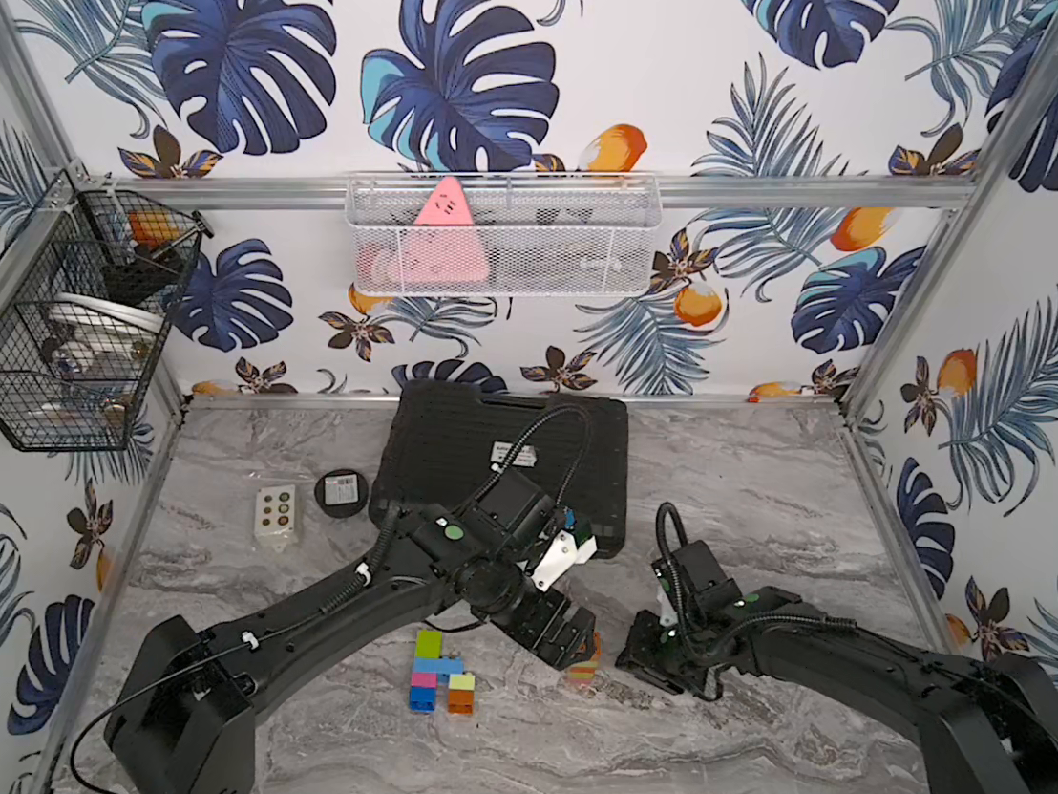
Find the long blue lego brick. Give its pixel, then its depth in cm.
(435, 662), 91.9 cm
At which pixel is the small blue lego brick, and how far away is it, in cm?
(422, 699), 89.3 cm
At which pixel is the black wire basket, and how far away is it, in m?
(59, 351), 0.852 m
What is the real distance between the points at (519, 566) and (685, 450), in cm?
58.0
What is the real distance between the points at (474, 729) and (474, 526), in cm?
36.1
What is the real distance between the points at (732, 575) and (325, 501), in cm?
61.2
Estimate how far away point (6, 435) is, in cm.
77.8
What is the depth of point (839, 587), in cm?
101.5
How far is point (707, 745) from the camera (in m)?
0.874
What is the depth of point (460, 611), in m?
0.987
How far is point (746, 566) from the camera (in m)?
1.038
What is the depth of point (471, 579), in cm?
58.4
